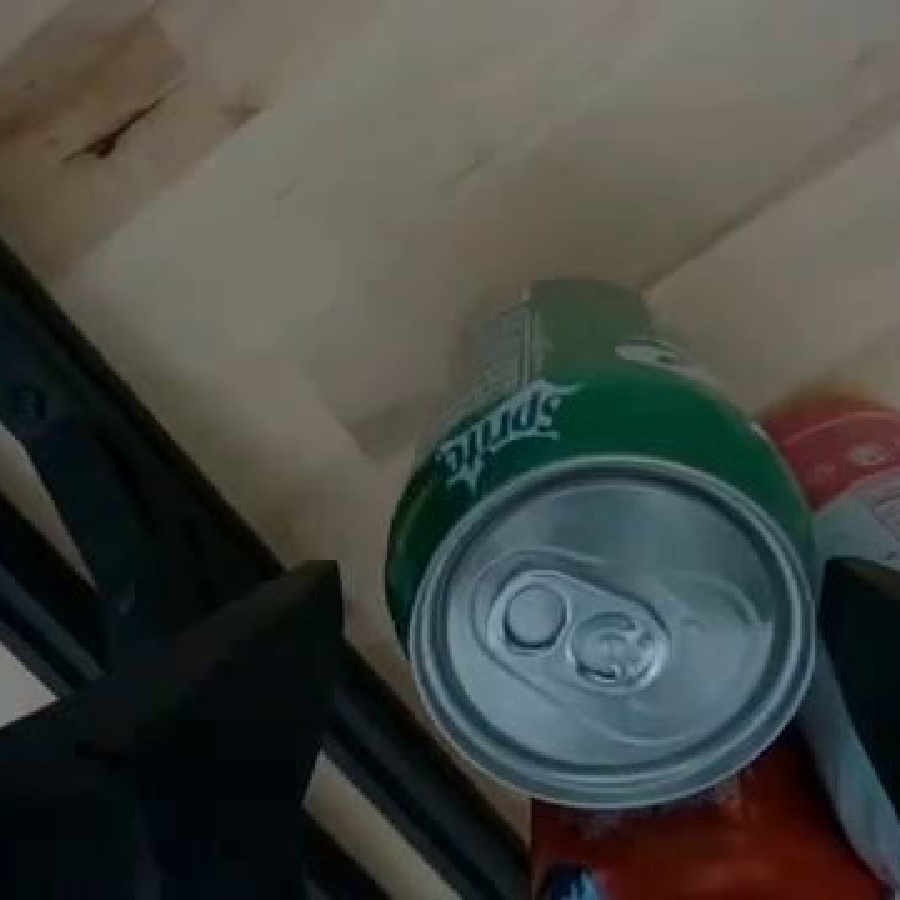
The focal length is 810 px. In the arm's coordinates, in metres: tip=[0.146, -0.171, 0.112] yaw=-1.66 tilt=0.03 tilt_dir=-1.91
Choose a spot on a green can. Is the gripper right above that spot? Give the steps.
Green can: pixel (608, 563)
Going straight down, the gripper lands at: (576, 599)
Error right in the image: about 0.004 m
Error up in the image: about 0.004 m
Image right, in the arm's axes = (cos(yaw), sin(yaw)) = (cos(-1.66), sin(-1.66)) = (-0.089, -0.996)
Image up, in the arm's axes = (-sin(yaw), cos(yaw)) = (0.996, -0.089)
Move = error right * image right + error up * image up = 0.004 * (-0.089, -0.996) + 0.004 * (0.996, -0.089) = (0.004, -0.004) m
New position = tip + move = (0.146, -0.171) + (0.004, -0.004) = (0.150, -0.175) m
Distance to move = sqrt(0.004^2 + (-0.004)^2) = 0.006 m
Lined up (within 0.02 m)? 0.006 < 0.02, so yes
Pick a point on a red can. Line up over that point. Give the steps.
Red can: pixel (698, 838)
Going straight down, the gripper lands at: (576, 599)
Error right in the image: about 0.023 m
Error up in the image: about -0.053 m
Image right, in the arm's axes = (cos(yaw), sin(yaw)) = (cos(-1.66), sin(-1.66)) = (-0.089, -0.996)
Image up, in the arm's axes = (-sin(yaw), cos(yaw)) = (0.996, -0.089)
Move = error right * image right + error up * image up = 0.023 * (-0.089, -0.996) + (-0.053) * (0.996, -0.089) = (-0.055, -0.018) m
New position = tip + move = (0.146, -0.171) + (-0.055, -0.018) = (0.091, -0.189) m
Distance to move = sqrt((-0.055)^2 + (-0.018)^2) = 0.058 m
Lined up already (within 0.02 m)? 0.058 >= 0.02, so no
